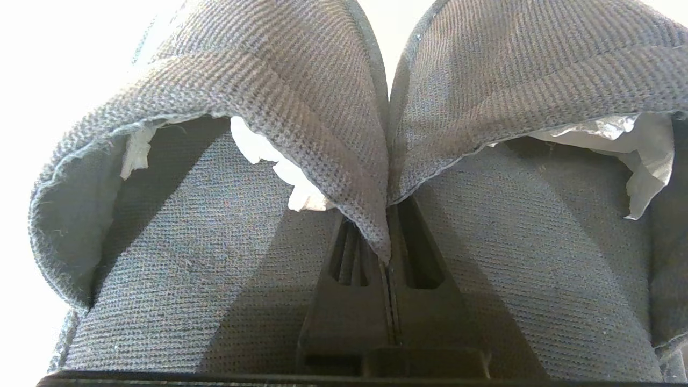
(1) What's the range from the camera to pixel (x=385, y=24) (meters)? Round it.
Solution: 0.36 m
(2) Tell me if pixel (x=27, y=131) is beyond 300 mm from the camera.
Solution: yes
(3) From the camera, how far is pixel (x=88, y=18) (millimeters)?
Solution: 376 mm
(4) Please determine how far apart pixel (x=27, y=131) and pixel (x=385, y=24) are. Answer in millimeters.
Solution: 452 mm
